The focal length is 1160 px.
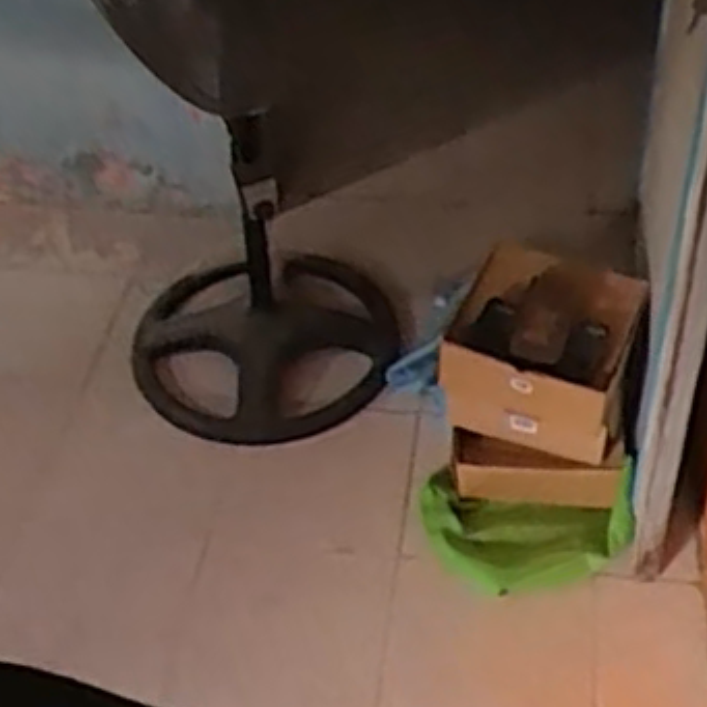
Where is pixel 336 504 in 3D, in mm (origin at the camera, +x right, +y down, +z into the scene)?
(-26, 242, 1888)

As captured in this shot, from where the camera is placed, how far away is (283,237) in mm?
2317

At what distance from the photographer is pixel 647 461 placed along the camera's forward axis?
5.356ft

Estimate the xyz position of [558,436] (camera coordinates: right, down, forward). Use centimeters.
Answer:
(30.7, 12.4, 173.5)

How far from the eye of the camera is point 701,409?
5.068 feet

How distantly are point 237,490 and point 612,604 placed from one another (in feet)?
2.090

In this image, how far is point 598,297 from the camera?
1704mm

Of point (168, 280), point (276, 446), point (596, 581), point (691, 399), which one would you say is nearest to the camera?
point (691, 399)

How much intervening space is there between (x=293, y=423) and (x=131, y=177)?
655 mm

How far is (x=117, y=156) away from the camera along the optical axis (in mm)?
2260

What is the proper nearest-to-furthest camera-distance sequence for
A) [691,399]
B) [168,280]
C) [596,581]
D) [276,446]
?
[691,399] → [596,581] → [276,446] → [168,280]

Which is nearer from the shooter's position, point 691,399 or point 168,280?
point 691,399

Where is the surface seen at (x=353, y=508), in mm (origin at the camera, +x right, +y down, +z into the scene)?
(1, 247, 1874)

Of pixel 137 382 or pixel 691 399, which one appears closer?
pixel 691 399

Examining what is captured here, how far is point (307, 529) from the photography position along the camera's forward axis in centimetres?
189.4

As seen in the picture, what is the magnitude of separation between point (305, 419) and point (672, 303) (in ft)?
2.395

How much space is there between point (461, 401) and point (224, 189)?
0.761 meters

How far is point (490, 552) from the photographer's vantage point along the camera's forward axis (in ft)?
5.844

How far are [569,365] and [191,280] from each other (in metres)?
0.769

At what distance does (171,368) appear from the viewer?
6.833 ft

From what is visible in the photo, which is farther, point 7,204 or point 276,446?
point 7,204

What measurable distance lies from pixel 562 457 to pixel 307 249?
2.571 feet

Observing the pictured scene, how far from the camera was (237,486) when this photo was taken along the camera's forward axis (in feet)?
6.433
